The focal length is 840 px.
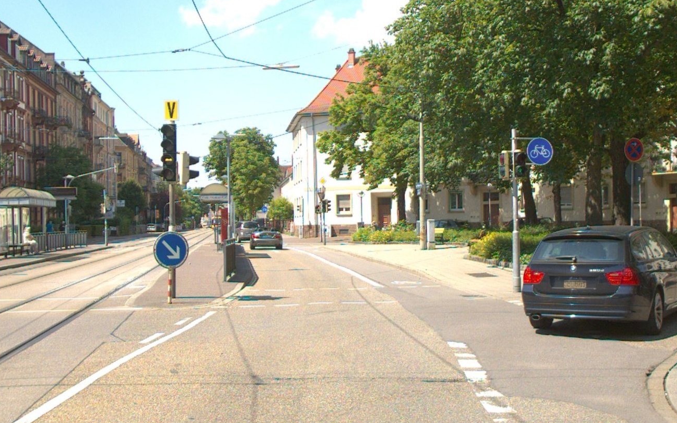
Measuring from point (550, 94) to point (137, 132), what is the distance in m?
11.4

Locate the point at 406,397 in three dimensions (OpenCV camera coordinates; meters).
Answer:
(0.60, 1.57, 7.45)

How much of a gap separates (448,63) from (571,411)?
1834cm

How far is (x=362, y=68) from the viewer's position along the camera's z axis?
75494 millimetres

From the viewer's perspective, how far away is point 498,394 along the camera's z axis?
772cm

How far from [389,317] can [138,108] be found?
651 cm

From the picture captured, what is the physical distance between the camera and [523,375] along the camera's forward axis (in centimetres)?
842

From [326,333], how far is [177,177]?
600cm

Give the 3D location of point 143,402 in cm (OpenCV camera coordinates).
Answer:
(-165, 154, 705)

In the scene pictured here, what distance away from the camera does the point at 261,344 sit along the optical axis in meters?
10.7

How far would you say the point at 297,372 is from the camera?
8.67 meters

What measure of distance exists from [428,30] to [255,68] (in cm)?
1455

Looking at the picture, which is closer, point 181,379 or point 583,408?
point 583,408

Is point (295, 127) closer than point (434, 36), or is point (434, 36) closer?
point (434, 36)

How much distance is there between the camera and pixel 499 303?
53.6 ft

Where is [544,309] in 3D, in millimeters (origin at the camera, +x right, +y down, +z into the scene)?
(2688, 1228, 11010)

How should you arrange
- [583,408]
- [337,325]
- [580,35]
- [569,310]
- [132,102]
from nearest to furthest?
[583,408], [569,310], [337,325], [132,102], [580,35]

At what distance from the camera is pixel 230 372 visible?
28.2 feet

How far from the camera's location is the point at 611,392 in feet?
25.2

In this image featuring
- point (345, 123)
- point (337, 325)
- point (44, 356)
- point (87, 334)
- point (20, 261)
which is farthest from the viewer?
point (345, 123)

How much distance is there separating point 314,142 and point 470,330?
60.7 meters

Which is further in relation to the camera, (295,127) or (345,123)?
(295,127)

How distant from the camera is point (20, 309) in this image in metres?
15.3
